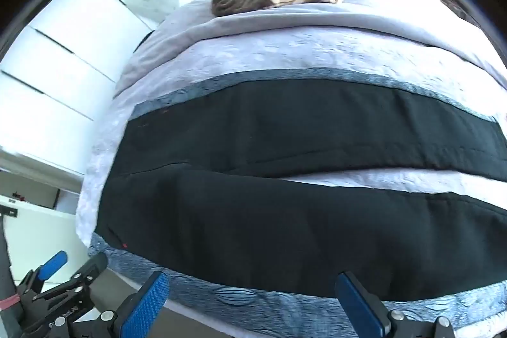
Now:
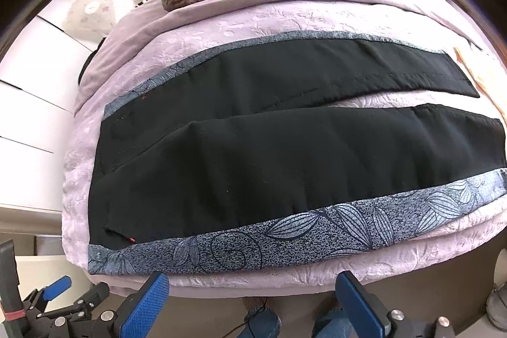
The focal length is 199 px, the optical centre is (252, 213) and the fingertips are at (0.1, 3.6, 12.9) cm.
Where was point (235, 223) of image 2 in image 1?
[191, 273]
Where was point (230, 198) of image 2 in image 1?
[189, 250]
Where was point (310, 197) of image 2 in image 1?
[253, 278]
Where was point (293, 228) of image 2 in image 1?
[233, 298]
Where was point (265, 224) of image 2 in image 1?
[212, 285]
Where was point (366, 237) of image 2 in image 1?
[297, 330]
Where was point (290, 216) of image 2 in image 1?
[233, 287]
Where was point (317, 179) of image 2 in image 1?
[266, 263]
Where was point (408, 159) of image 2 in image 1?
[386, 267]
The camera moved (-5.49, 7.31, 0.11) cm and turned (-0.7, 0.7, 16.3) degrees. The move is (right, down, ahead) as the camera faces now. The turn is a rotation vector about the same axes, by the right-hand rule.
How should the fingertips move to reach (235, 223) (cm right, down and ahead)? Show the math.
Same point in image 1: (191, 273)
Lens distortion: too large to triangulate
Estimated depth ≈ 19.8 cm
Right of the camera = (x − centre x) × depth / focal length = (235 − 252) × 19.8 / 199 = -1.7 cm
Down from the camera = (y − centre y) × depth / focal length = (223 − 213) × 19.8 / 199 = 1.0 cm
Offset = (right, down, depth) − fingertips = (-1.7, 1.0, 19.8) − (0.1, 3.6, 12.9) = (-1.8, -2.6, 6.9) cm
Would closing now pinch that exact spot? no
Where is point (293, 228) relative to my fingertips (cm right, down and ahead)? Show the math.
Same point in image 1: (233, 298)
Lens distortion: too large to triangulate
Estimated depth ≈ 17.7 cm
Right of the camera = (x − centre x) × depth / focal length = (293 − 252) × 17.7 / 199 = 3.6 cm
Down from the camera = (y − centre y) × depth / focal length = (228 − 213) × 17.7 / 199 = 1.3 cm
Offset = (right, down, depth) − fingertips = (3.6, 1.3, 17.7) − (0.1, 3.6, 12.9) = (3.5, -2.3, 4.8) cm
Would closing now pinch that exact spot? no
